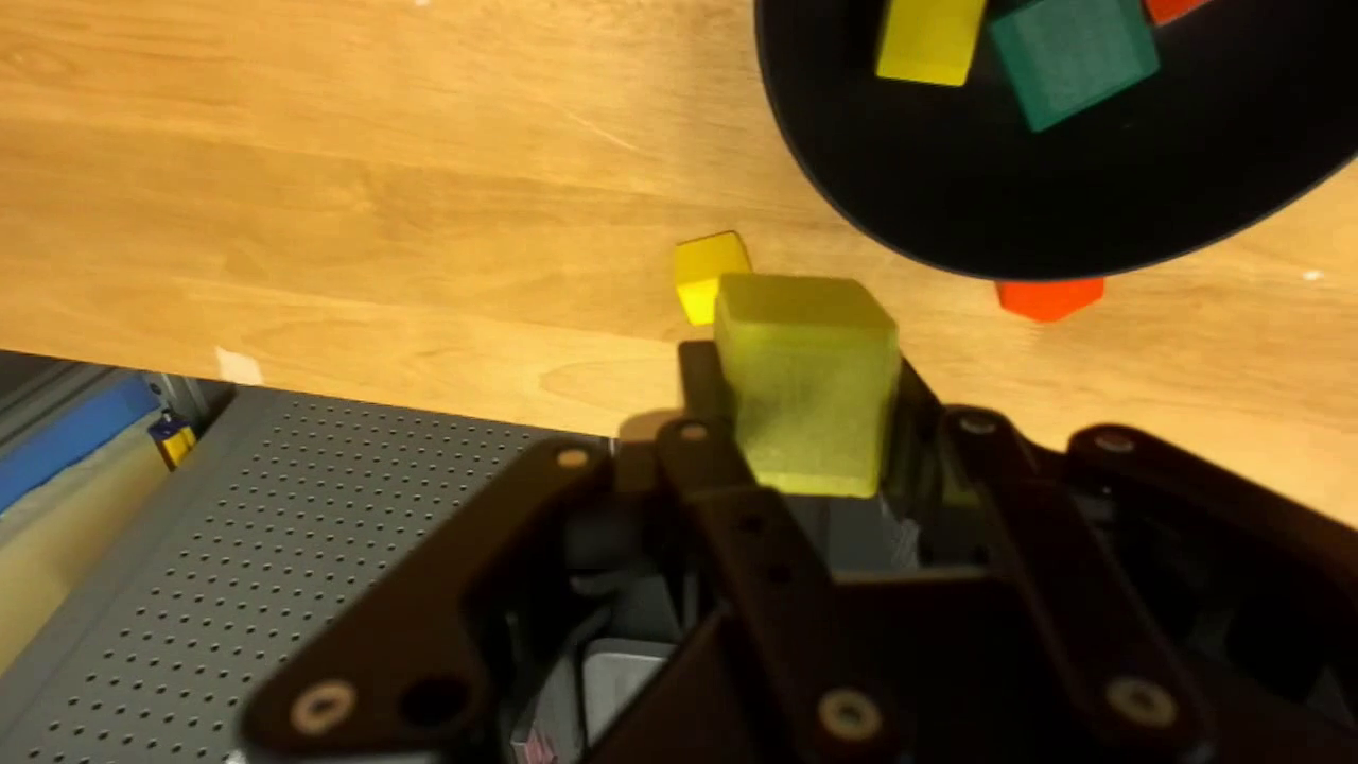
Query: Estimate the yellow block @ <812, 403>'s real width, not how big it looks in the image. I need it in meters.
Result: 0.031 m
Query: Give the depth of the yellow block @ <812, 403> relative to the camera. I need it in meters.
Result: 0.142 m
